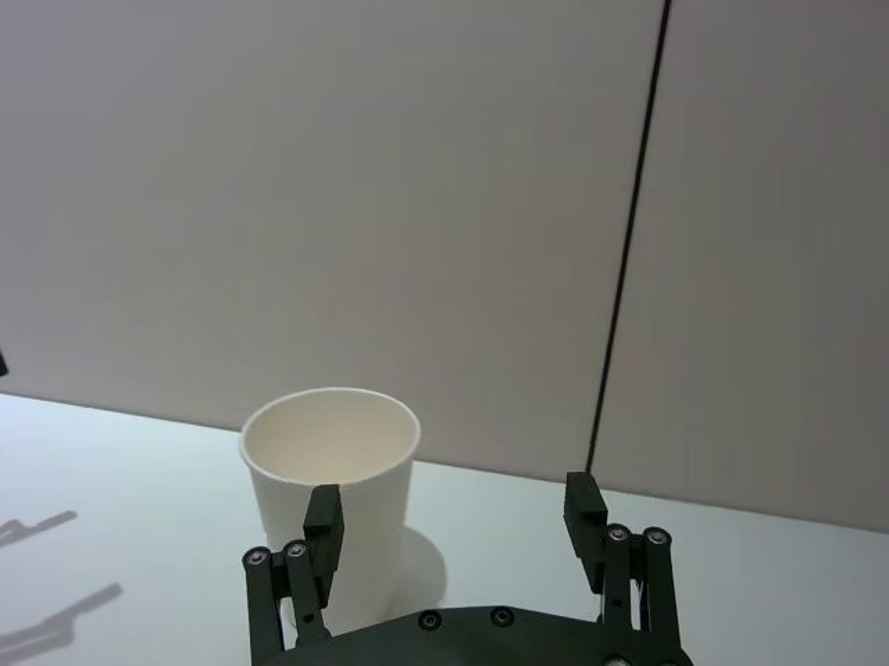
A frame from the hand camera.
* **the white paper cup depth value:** 319 millimetres
